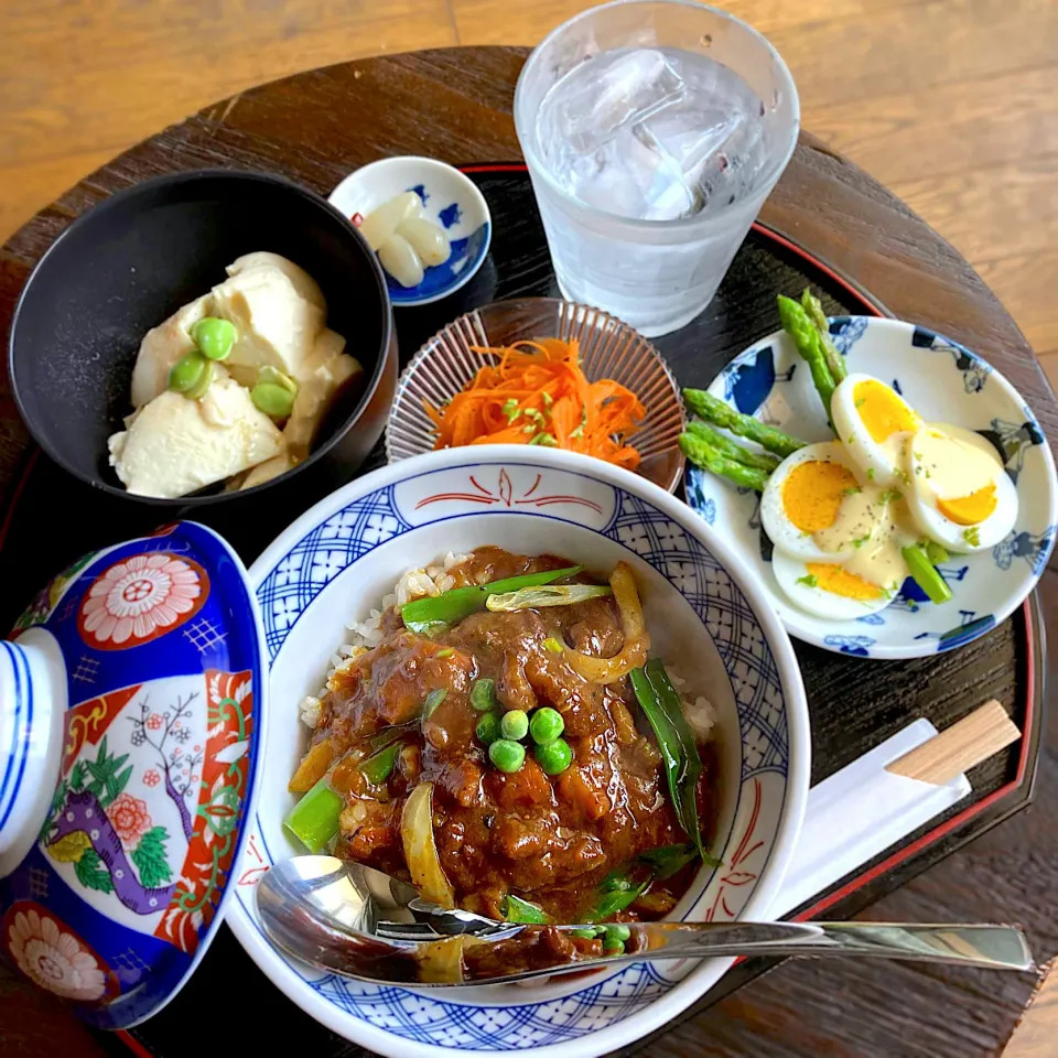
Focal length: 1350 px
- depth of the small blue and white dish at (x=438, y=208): 42.7cm
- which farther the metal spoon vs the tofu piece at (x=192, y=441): The tofu piece
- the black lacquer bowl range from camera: 39.7cm
